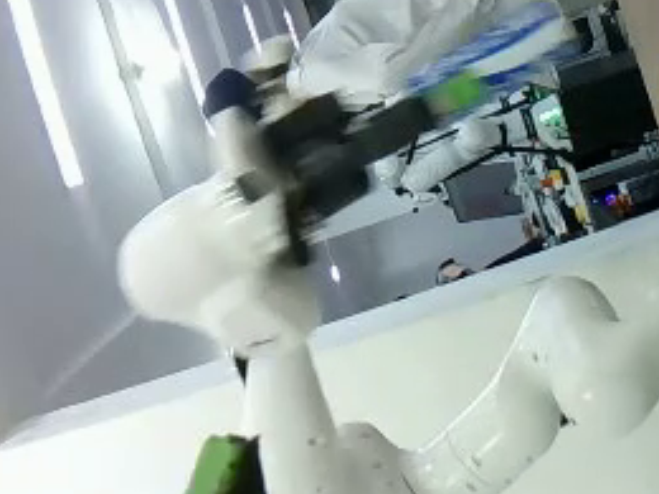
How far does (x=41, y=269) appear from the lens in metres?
2.933

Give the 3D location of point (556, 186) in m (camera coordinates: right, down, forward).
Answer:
(0.775, -0.207, 3.034)

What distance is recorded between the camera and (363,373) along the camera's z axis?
202.3cm

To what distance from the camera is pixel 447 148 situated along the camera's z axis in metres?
3.296

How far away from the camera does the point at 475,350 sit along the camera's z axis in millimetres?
1996

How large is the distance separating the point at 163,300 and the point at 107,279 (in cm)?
274.4

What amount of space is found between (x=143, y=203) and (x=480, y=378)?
2.460m

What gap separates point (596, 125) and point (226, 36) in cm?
403.5

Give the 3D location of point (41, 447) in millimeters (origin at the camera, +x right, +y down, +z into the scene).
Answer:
(-731, 497, 2168)

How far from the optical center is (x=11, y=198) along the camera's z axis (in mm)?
2893

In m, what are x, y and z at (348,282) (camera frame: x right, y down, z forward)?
(0.122, 0.238, 6.081)

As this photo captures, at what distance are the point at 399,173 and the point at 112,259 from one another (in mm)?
1192

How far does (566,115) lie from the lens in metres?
2.936

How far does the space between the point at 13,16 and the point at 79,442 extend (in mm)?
1850

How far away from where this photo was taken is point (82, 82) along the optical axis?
381.7 cm

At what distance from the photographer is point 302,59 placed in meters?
2.012

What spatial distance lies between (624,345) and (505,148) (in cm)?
227.9

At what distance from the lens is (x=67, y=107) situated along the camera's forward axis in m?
3.569
